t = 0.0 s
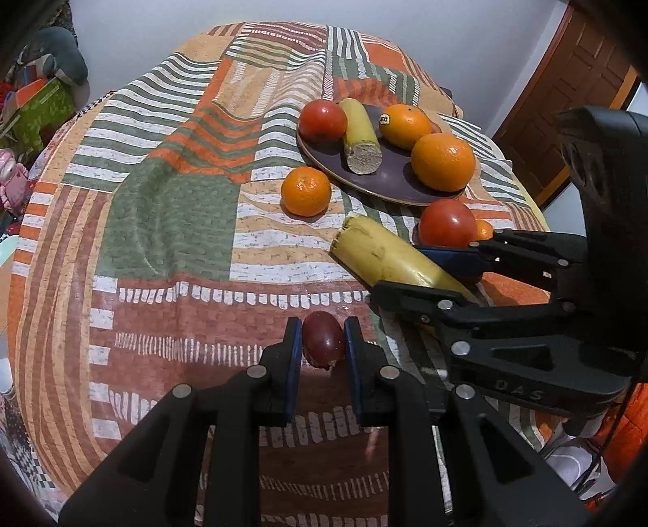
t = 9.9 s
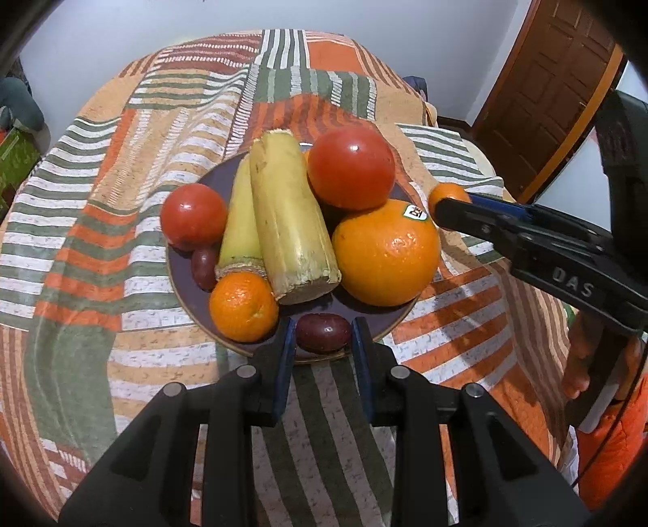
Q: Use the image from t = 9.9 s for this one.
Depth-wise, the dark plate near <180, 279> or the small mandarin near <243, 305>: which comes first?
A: The small mandarin
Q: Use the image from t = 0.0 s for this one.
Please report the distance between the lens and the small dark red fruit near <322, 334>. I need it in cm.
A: 11.1 cm
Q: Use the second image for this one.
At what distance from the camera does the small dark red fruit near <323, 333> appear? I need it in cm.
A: 11.6 cm
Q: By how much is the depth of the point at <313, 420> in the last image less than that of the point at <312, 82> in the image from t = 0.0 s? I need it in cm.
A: 17.6 cm
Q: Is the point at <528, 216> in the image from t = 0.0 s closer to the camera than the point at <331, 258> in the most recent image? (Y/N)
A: N
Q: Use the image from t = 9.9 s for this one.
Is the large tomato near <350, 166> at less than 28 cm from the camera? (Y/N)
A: Y
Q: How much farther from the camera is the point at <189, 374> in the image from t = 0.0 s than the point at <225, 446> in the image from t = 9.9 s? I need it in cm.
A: 5.7 cm
